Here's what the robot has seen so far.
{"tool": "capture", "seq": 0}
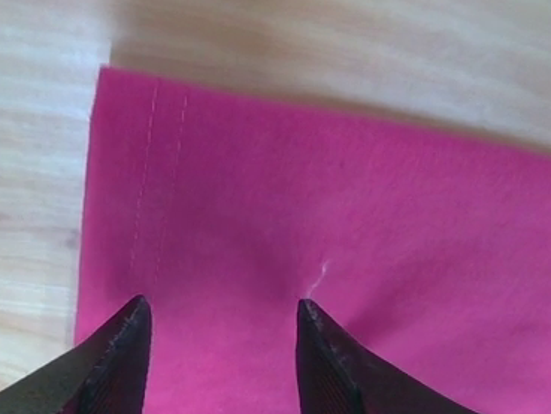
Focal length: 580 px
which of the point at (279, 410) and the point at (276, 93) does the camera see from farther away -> The point at (279, 410) is more distant.
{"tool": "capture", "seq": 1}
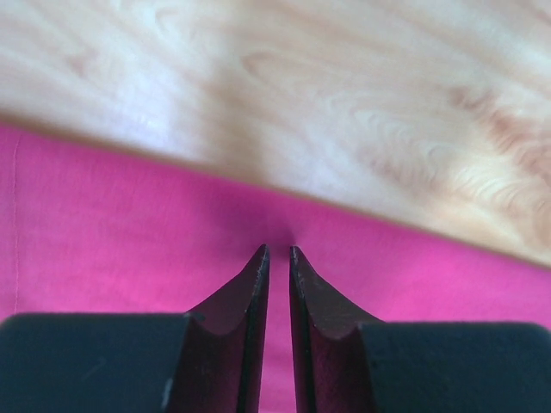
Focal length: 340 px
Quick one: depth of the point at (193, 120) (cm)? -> Maybe 12.4 centimetres.
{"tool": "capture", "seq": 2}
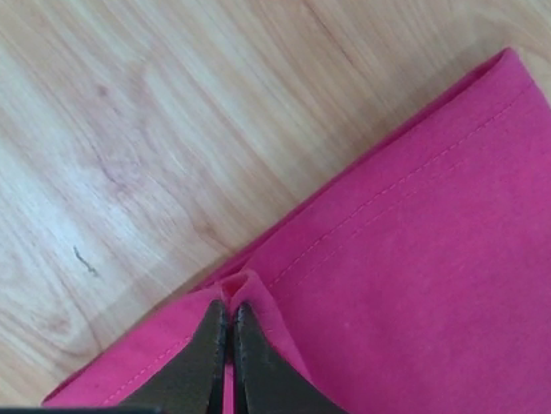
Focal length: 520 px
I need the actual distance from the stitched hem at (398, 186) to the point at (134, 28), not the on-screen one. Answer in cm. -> Best guess: 10.4 centimetres.
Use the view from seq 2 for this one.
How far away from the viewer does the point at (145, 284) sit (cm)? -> Roughly 18.7 centimetres from the viewpoint.
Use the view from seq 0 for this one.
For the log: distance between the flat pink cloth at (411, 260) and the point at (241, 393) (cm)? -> 6.5 centimetres
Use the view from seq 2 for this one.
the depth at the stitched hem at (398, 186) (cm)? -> Maybe 18.4 centimetres.
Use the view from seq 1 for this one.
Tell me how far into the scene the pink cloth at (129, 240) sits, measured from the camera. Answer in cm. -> Roughly 14.0 centimetres.
